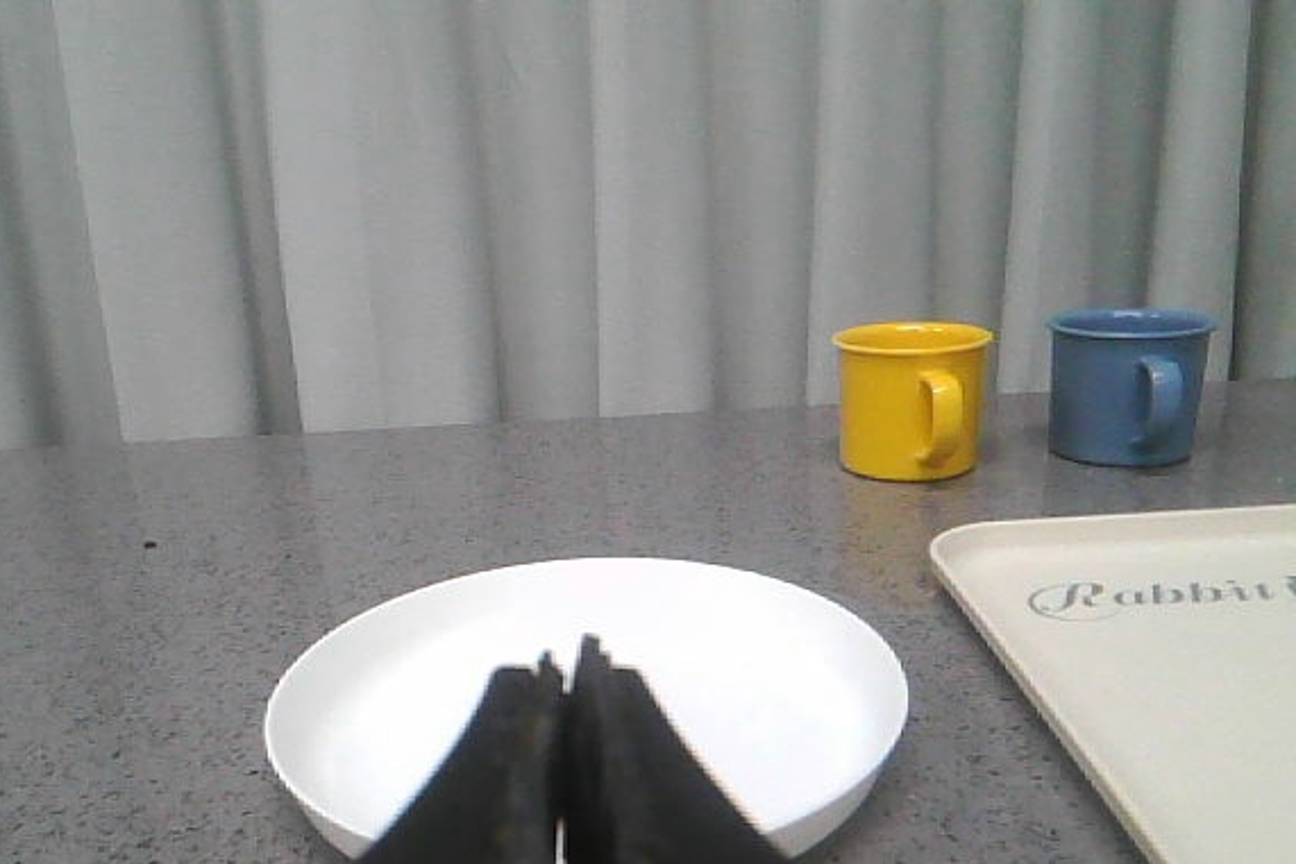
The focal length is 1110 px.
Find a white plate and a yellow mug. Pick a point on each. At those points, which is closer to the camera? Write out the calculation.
White plate: pixel (775, 681), depth ≈ 35.8 cm
Yellow mug: pixel (911, 373), depth ≈ 52.8 cm
Depths: 35.8 < 52.8
Closer to the camera: white plate
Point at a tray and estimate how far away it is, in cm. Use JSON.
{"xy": [1142, 629], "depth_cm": 37.2}
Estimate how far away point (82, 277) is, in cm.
71.6
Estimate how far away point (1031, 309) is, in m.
0.695
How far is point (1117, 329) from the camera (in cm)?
57.8
